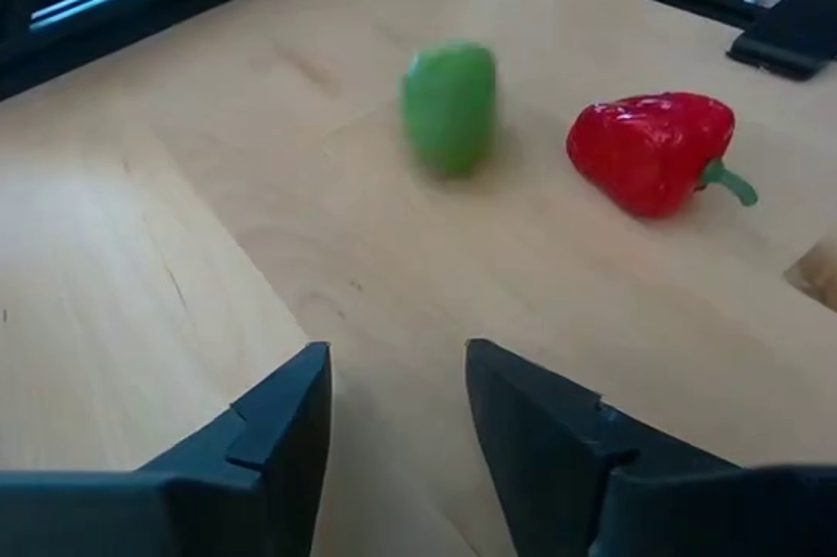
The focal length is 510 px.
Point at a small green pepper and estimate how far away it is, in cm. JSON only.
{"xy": [448, 83], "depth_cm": 13.6}
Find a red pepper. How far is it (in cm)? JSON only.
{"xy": [648, 140], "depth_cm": 12.1}
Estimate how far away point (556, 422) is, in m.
0.069
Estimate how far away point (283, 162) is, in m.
0.165
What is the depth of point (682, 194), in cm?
12.5
